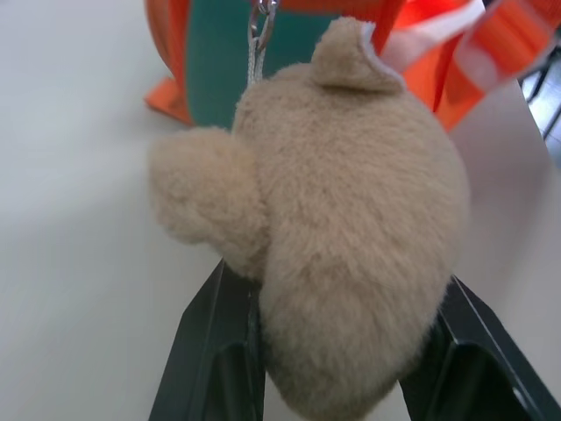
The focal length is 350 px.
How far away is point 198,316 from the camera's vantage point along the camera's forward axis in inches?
2.46

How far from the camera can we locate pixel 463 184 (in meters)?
0.07

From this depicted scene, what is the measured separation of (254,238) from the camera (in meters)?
0.06

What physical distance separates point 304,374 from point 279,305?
0.043 feet

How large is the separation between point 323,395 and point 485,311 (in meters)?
0.03

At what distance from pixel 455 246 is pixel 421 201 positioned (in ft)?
0.04

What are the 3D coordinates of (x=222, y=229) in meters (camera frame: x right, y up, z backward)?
(-0.011, -0.003, -0.064)

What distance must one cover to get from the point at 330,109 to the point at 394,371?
0.05m

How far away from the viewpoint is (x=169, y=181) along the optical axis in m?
0.06

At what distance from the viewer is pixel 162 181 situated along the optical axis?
0.06m

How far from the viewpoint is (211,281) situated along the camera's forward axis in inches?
2.69

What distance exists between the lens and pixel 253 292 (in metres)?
0.07

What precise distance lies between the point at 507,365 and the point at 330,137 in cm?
5.0

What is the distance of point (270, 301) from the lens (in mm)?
62

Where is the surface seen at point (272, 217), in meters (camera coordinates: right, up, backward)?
(-0.002, -0.001, -0.064)

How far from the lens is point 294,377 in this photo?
6.2 centimetres

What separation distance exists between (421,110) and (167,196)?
0.05m

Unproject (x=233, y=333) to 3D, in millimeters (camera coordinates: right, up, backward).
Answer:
(-8, -20, -58)
